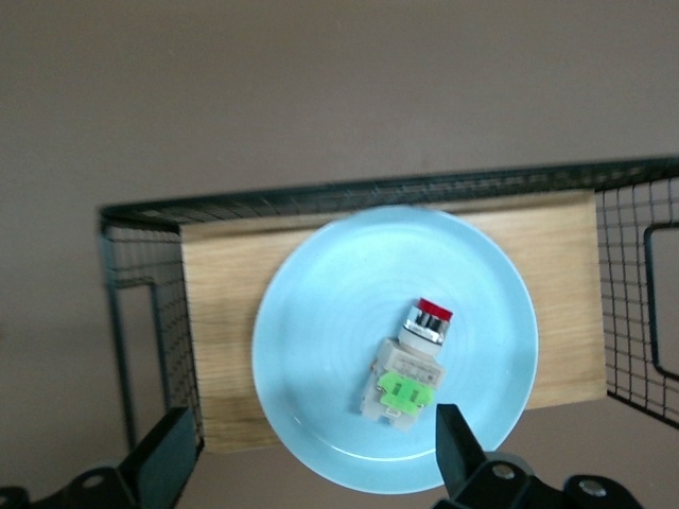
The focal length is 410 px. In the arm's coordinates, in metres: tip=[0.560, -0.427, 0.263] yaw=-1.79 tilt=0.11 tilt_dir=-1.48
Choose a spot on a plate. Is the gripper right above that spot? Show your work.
Plate: at (318, 350)
Going straight down, the gripper lands at: (311, 345)
Offset right in the picture ≈ 0.005 m
Offset up in the picture ≈ -0.004 m
Picture right, in the arm's axes = (cos(yaw), sin(yaw)) = (cos(-1.79), sin(-1.79)) = (-0.217, -0.976)
Picture up, in the arm's axes = (-sin(yaw), cos(yaw)) = (0.976, -0.217)
Move = offset right * picture right + offset up * picture up = 0.005 * (-0.217, -0.976) + (-0.004) * (0.976, -0.217) = (-0.005, -0.004) m
Goal = tip + move = (0.560, -0.427) + (-0.005, -0.004) = (0.555, -0.431) m
Length of the move = sqrt((-0.005)^2 + (-0.004)^2) = 0.006 m
Lined up (within 0.02 m)? 0.006 < 0.02, so yes
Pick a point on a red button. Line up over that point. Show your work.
Red button: at (410, 371)
Going straight down, the gripper lands at: (311, 345)
Offset right in the picture ≈ 0.059 m
Offset up in the picture ≈ -0.011 m
Picture right, in the arm's axes = (cos(yaw), sin(yaw)) = (cos(-1.79), sin(-1.79)) = (-0.217, -0.976)
Picture up, in the arm's axes = (-sin(yaw), cos(yaw)) = (0.976, -0.217)
Move = offset right * picture right + offset up * picture up = 0.059 * (-0.217, -0.976) + (-0.011) * (0.976, -0.217) = (-0.024, -0.055) m
Goal = tip + move = (0.560, -0.427) + (-0.024, -0.055) = (0.536, -0.482) m
Length of the move = sqrt((-0.024)^2 + (-0.055)^2) = 0.060 m
Already lined up (within 0.02 m)? 0.060 >= 0.02, so no
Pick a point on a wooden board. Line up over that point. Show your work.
Wooden board: at (223, 318)
Going straight down, the gripper lands at: (311, 345)
Offset right in the picture ≈ -0.057 m
Offset up in the picture ≈ 0.019 m
Picture right, in the arm's axes = (cos(yaw), sin(yaw)) = (cos(-1.79), sin(-1.79)) = (-0.217, -0.976)
Picture up, in the arm's axes = (-sin(yaw), cos(yaw)) = (0.976, -0.217)
Move = offset right * picture right + offset up * picture up = -0.057 * (-0.217, -0.976) + 0.019 * (0.976, -0.217) = (0.031, 0.052) m
Goal = tip + move = (0.560, -0.427) + (0.031, 0.052) = (0.591, -0.375) m
Length of the move = sqrt(0.031^2 + 0.052^2) = 0.061 m
Already lined up (within 0.02 m)? 0.061 >= 0.02, so no
